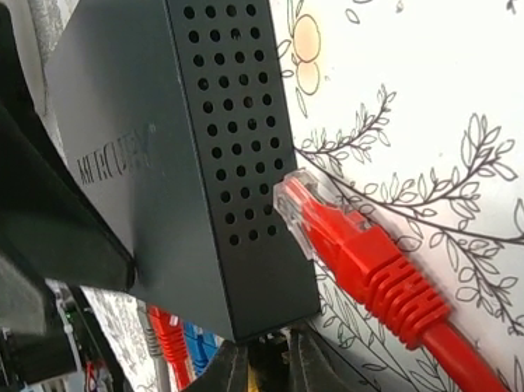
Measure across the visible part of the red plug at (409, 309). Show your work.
Physical size ~ 1.1 cm
Edge pixels: (390, 329), (432, 286)
Size in pixels = sqrt((432 - 390)**2 + (329 - 286)**2) = 60 px
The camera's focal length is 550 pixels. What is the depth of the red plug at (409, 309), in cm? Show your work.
Depth = focal length * physical size / size in pixels = 550 * 1.1 / 60 = 10.1 cm
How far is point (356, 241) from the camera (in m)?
0.104
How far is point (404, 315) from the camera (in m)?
0.098
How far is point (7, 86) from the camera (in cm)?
19.6
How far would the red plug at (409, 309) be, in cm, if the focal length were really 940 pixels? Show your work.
Depth = focal length * physical size / size in pixels = 940 * 1.1 / 60 = 17.2 cm
